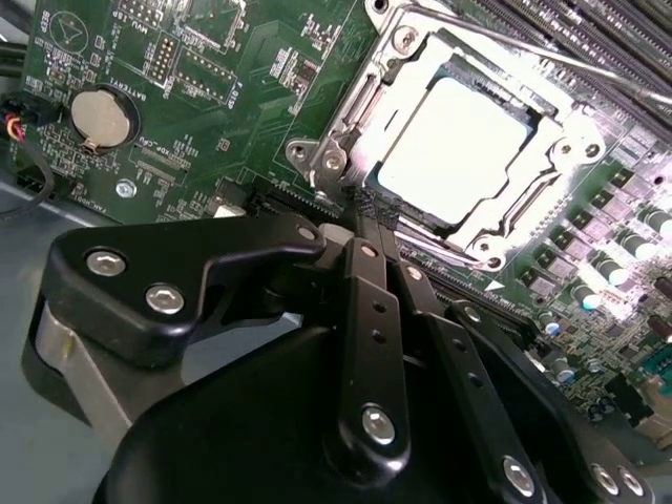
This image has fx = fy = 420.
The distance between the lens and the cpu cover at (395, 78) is 139 millimeters.
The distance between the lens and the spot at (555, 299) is 187 millimeters.
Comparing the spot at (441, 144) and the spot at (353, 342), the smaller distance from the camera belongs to the spot at (353, 342).
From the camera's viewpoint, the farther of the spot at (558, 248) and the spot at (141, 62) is the spot at (558, 248).
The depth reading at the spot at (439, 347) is 89 millimeters.
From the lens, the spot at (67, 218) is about 161 millimeters away.
